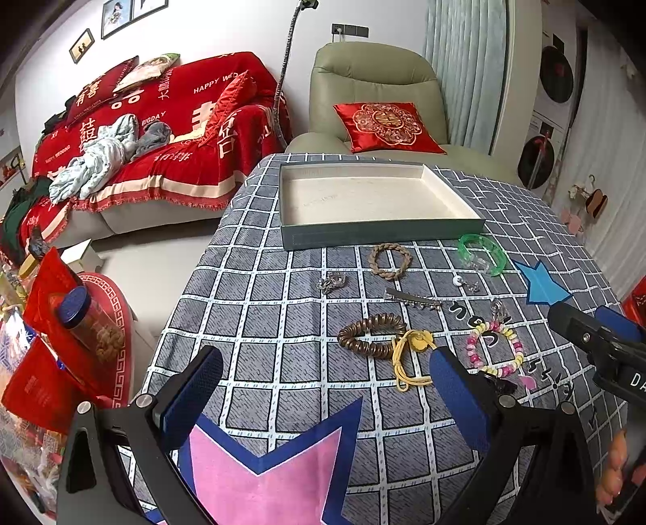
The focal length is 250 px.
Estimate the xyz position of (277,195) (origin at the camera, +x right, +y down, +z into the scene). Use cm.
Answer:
(-8.2, -13.5, 39.6)

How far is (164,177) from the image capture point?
2.784 ft

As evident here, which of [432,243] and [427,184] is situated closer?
[432,243]

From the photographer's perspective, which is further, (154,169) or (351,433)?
(154,169)

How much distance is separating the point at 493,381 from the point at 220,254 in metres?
0.318

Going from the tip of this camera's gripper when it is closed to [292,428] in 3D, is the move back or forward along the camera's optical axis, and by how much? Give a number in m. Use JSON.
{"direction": "forward", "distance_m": 0.027}

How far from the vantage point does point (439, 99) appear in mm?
1075

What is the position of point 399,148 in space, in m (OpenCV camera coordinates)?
(0.294, -0.513, 0.877)

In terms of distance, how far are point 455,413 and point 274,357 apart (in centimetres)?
15.7

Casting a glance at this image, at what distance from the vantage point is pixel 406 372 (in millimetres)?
189

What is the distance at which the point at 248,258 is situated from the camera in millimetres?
287

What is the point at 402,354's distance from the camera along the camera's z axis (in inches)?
7.89

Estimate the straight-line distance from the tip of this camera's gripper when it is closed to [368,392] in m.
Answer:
0.080

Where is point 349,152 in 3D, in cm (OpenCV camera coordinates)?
(8.9, -46.3, 84.6)

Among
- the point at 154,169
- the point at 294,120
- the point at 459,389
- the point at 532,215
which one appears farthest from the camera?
the point at 294,120

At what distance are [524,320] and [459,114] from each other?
54.87 inches

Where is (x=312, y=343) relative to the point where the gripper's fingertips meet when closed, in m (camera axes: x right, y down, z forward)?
(-0.012, 0.023, 0.079)

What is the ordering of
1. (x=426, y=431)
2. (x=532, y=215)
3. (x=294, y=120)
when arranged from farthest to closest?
(x=294, y=120) → (x=532, y=215) → (x=426, y=431)

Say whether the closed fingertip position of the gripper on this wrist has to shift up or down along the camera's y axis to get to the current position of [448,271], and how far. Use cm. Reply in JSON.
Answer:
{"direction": "up", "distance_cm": 4.1}

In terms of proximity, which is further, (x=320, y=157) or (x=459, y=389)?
(x=320, y=157)

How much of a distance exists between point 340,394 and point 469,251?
257 millimetres

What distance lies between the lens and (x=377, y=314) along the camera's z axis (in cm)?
21.2

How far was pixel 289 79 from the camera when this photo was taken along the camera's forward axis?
1245mm

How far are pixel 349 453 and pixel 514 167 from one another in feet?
5.518

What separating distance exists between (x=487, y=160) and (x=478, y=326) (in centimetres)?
103.3

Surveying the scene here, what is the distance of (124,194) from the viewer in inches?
33.10

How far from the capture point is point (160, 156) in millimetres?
879
